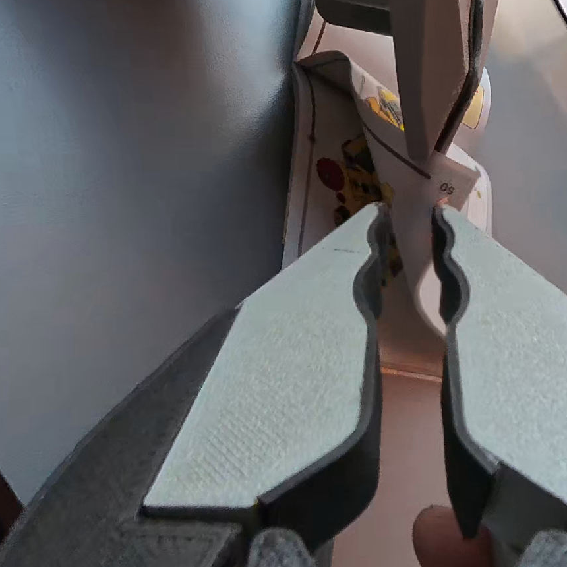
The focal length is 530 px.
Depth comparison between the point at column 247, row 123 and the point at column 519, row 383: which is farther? point at column 247, row 123
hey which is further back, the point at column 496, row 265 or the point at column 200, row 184 point at column 200, row 184
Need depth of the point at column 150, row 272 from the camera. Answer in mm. 161
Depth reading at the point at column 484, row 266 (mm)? 101
